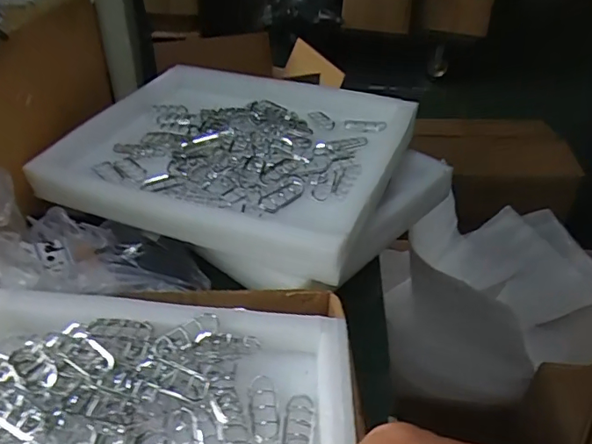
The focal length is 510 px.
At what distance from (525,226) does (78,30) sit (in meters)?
0.908

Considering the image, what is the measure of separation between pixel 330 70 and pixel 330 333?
1.111 meters

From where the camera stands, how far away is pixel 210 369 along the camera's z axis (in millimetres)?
380

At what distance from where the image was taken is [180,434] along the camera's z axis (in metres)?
0.339

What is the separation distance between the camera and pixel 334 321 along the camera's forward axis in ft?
1.328

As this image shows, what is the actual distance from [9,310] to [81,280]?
6.3 centimetres

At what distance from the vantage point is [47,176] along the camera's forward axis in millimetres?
523

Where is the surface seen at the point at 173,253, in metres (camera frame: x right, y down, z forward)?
(-0.124, 0.032, 0.519)

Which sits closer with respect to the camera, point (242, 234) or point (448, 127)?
point (242, 234)

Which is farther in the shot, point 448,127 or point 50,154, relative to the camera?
point 448,127

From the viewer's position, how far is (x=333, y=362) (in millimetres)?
375

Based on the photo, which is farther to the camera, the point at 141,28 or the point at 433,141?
the point at 433,141

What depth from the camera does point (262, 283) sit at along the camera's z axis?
0.496 meters

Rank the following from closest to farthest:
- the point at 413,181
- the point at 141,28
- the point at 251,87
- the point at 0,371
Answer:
the point at 0,371 → the point at 413,181 → the point at 251,87 → the point at 141,28

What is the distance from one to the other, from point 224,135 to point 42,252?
225 millimetres

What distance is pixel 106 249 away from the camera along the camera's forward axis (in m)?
0.520

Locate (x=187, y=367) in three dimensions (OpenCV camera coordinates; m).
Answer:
(-0.079, 0.106, 0.374)

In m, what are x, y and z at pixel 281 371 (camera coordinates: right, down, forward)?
(-0.011, 0.113, 0.386)

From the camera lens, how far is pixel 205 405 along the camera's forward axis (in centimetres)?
35.4

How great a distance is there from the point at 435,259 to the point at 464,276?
0.215 feet

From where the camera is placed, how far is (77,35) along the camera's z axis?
0.649m

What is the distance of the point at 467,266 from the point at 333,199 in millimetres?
612

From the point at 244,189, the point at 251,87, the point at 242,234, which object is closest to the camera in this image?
the point at 242,234
